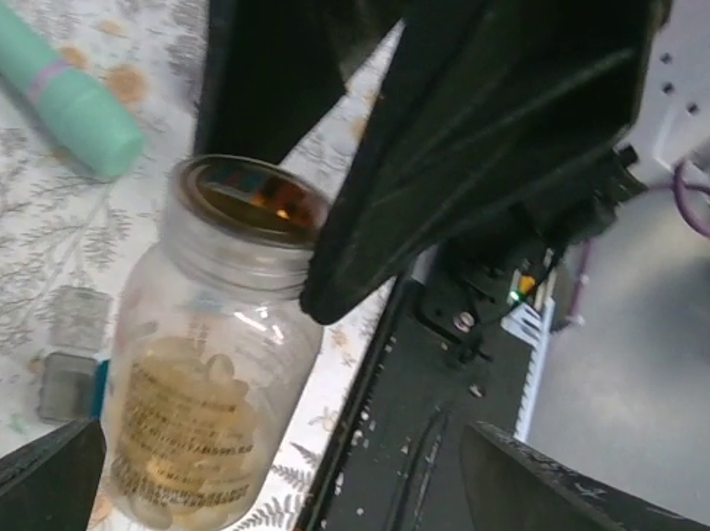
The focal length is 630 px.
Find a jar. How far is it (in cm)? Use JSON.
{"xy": [218, 339], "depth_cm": 13.4}
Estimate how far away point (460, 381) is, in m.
0.467
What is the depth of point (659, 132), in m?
0.363
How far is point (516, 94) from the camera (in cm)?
11.9
